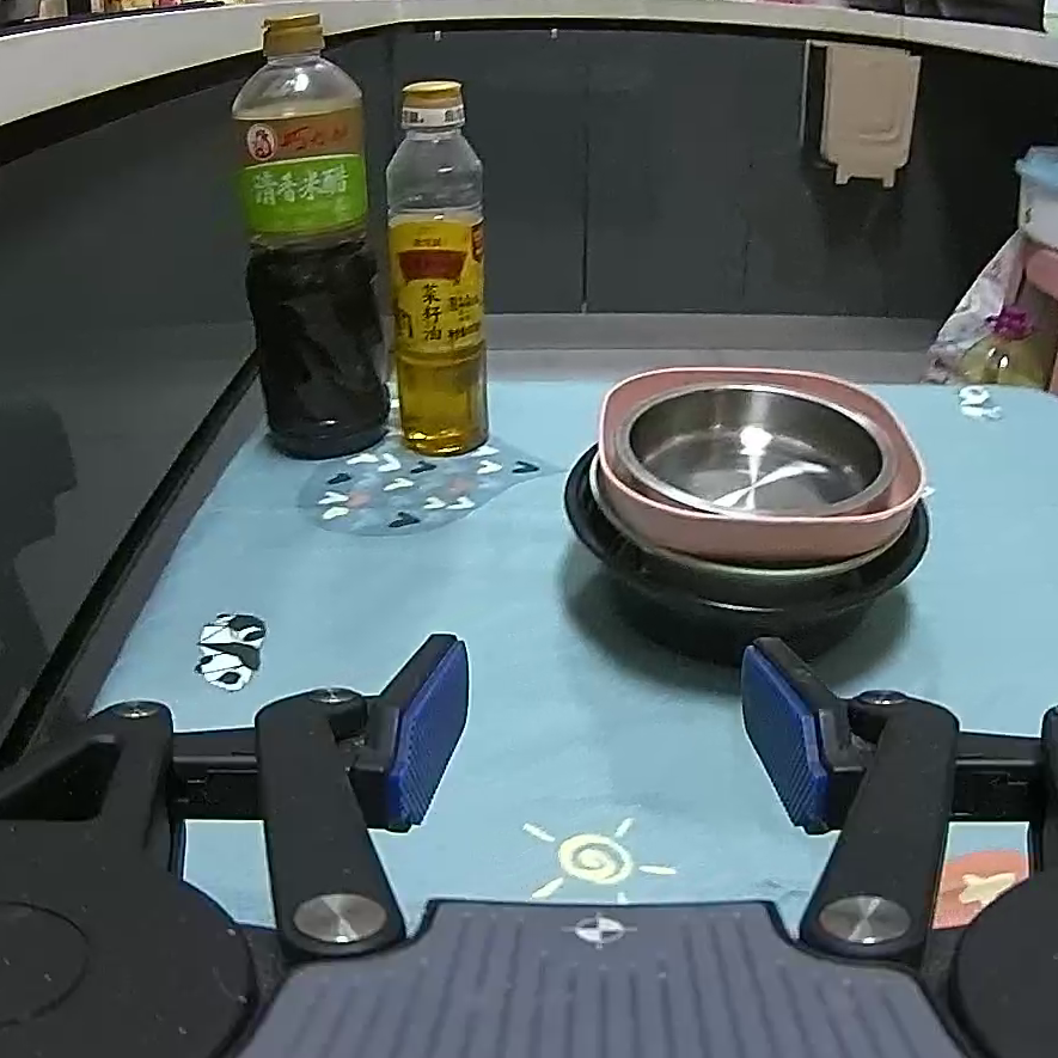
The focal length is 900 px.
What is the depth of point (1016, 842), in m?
0.296
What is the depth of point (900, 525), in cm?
35.8
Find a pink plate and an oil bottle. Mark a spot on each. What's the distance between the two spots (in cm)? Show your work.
Pink plate: at (715, 534), depth ≈ 35.1 cm
Oil bottle: at (435, 178), depth ≈ 47.5 cm
Gap across the image ≈ 22.8 cm
Depth gap = 47.5 - 35.1 = 12.4 cm
Total distance = √(gap across the image² + depth gap²) = √(22.8² + 12.4²) = 26.0 cm
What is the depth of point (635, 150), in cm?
179.2
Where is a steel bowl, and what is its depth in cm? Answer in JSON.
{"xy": [728, 448], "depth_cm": 44.2}
